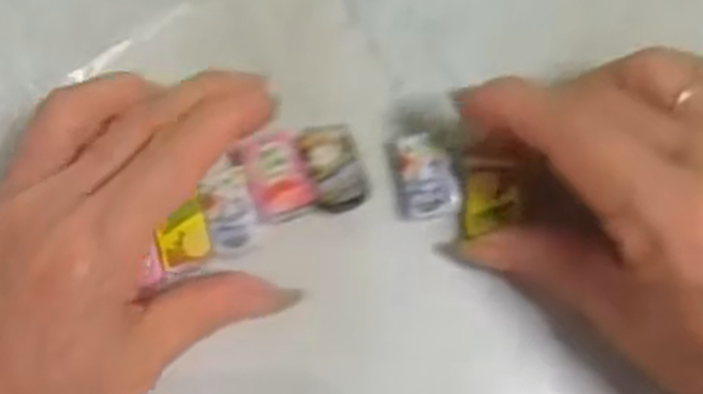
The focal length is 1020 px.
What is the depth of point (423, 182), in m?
0.318
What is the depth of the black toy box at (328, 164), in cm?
32.2
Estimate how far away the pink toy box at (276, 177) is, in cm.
32.3
